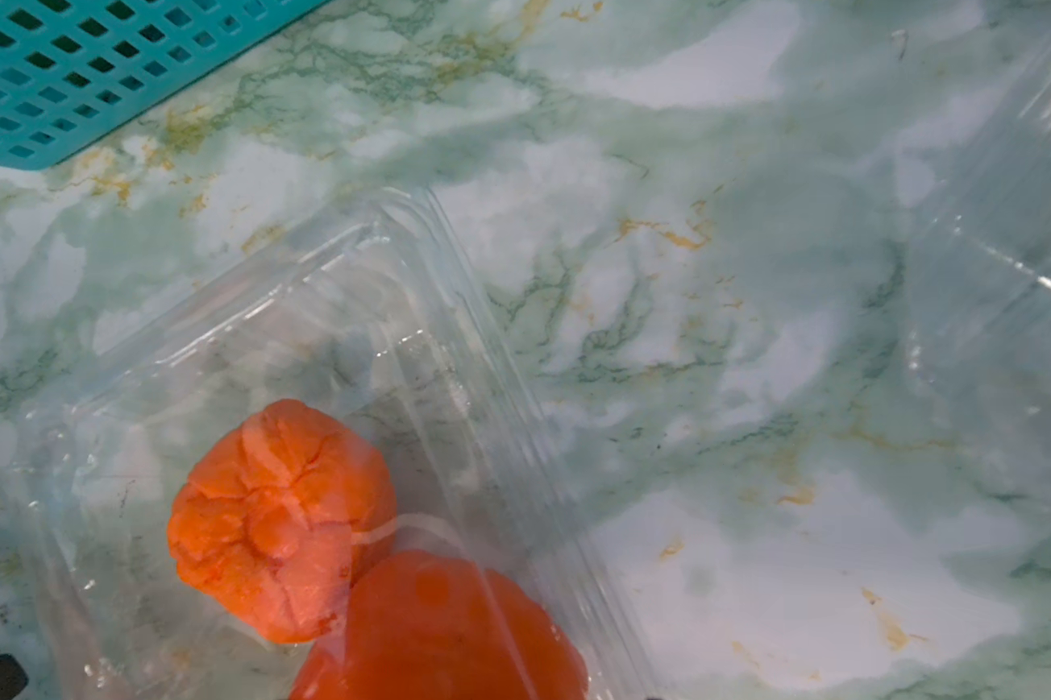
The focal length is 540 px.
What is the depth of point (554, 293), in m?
0.184
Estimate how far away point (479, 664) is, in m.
0.123
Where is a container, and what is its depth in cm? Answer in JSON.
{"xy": [350, 321], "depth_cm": 19.8}
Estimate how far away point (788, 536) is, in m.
0.164
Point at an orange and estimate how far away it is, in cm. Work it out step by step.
Position in the image: (285, 492)
Edge pixels: (203, 458), (360, 573)
Size in the image = √((360 − 203)² + (573 − 458)²) = 195 px
Physical size ≈ 5.6 cm
Depth = focal length × physical size ÷ size in the image = 540 × 5.6 ÷ 195 = 15.5 cm
